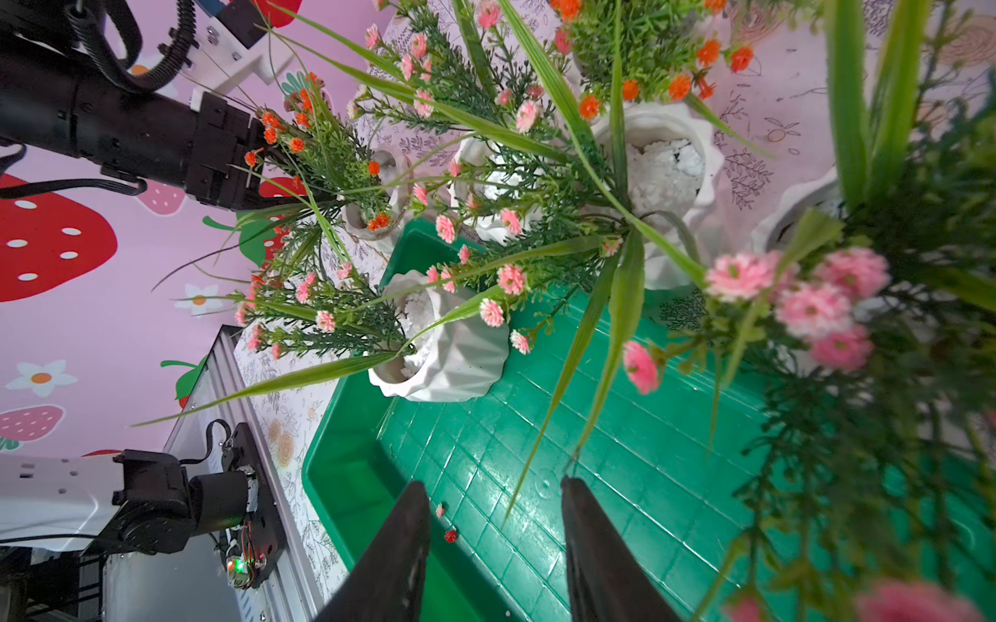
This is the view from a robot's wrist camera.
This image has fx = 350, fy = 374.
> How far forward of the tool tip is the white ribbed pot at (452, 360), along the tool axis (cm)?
About 13.7 cm
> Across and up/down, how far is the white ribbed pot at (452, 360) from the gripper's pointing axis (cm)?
2.9 cm to the left and 5.1 cm down
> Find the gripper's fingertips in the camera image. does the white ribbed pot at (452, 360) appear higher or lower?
Higher
